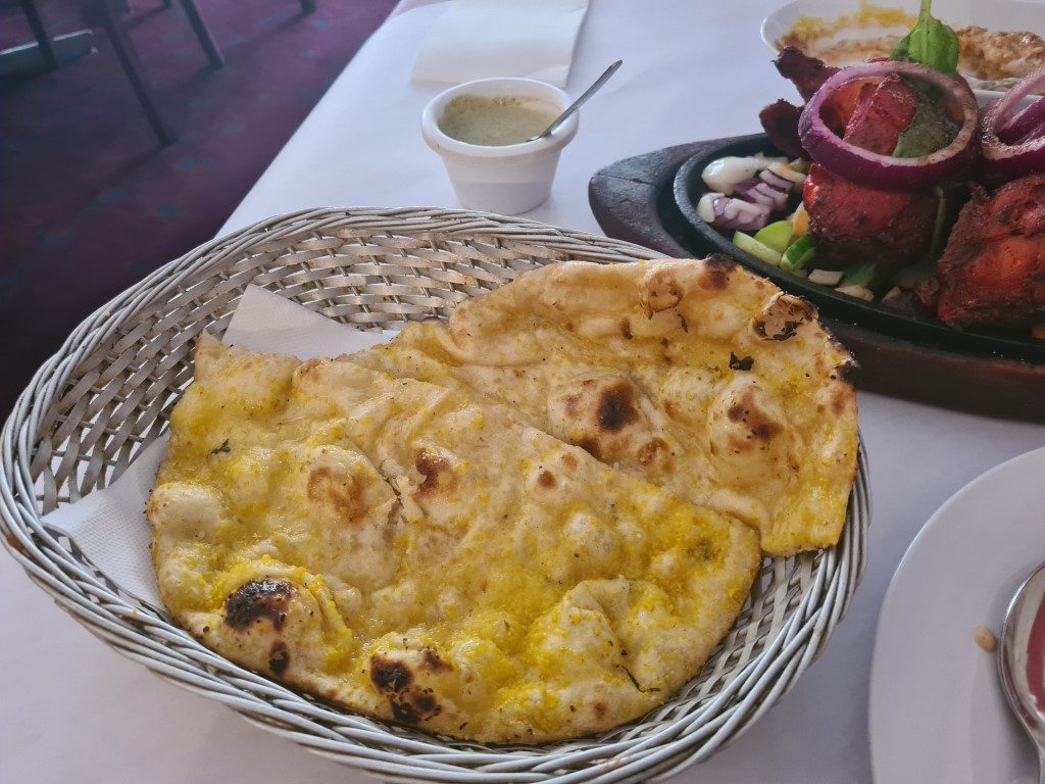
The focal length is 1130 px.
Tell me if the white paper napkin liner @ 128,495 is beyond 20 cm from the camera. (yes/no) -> Yes.
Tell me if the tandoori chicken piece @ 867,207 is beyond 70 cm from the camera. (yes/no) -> No.
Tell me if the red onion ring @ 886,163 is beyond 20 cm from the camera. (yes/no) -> Yes.
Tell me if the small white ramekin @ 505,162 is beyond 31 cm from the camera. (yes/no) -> Yes.
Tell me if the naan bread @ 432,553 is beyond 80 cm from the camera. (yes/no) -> No.
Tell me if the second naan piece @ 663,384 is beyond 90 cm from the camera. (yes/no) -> No.
